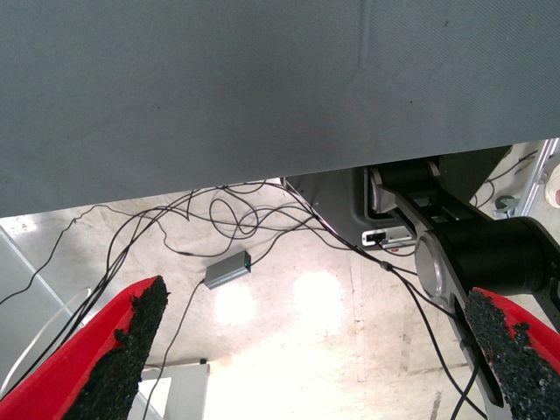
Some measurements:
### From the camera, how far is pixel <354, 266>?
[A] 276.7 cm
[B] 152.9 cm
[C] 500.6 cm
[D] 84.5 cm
[B]

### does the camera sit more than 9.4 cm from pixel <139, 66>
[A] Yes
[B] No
[A]

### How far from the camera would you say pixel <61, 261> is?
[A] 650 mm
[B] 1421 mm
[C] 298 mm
[B]

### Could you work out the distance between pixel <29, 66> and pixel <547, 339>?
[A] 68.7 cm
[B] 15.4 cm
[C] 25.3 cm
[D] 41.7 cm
[C]

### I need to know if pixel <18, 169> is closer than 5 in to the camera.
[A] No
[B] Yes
[A]

